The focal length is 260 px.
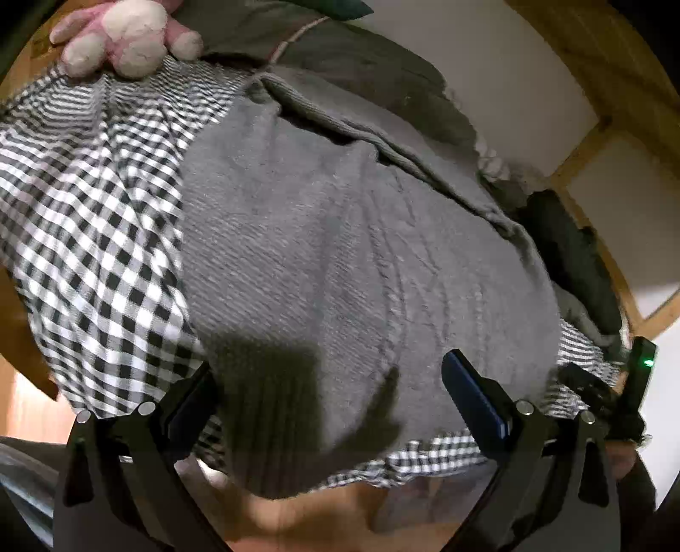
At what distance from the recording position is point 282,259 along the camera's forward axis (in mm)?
163

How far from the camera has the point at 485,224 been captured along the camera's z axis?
41.6 cm

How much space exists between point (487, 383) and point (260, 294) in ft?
0.405

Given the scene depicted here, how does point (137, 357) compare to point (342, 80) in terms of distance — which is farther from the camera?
point (342, 80)

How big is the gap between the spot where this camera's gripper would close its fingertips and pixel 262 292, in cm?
5.4

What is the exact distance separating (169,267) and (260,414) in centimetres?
9.4

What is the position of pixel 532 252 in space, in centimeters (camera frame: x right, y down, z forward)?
(35.9, -5.3, 38.2)

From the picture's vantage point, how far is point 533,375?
27.0 centimetres

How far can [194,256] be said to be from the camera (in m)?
0.133

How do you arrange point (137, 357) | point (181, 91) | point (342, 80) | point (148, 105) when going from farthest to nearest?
point (342, 80)
point (181, 91)
point (148, 105)
point (137, 357)

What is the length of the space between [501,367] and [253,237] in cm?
29.0

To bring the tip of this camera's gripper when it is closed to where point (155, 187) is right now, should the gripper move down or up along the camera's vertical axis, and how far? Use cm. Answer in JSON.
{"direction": "up", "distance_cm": 10.7}

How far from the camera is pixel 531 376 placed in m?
0.267

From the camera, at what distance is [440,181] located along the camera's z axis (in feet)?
1.300

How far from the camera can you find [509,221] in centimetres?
41.4

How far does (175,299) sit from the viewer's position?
0.119 meters

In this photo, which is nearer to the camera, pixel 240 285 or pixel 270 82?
pixel 240 285

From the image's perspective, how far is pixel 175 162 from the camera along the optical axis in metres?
0.182

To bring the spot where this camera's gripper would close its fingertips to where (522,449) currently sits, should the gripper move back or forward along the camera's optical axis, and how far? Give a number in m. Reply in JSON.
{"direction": "back", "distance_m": 0.085}

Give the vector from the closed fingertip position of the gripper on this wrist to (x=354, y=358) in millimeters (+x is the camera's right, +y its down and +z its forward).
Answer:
(11, 17, 39)

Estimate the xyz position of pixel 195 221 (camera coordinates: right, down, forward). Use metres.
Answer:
(-0.092, -0.038, 0.147)

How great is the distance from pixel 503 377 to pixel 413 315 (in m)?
0.152

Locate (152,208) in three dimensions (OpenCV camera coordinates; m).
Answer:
(-0.129, -0.051, 0.142)

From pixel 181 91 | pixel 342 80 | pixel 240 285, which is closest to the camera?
pixel 240 285

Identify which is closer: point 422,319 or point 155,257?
point 155,257

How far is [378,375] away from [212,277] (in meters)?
0.126

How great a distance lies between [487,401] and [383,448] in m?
0.133
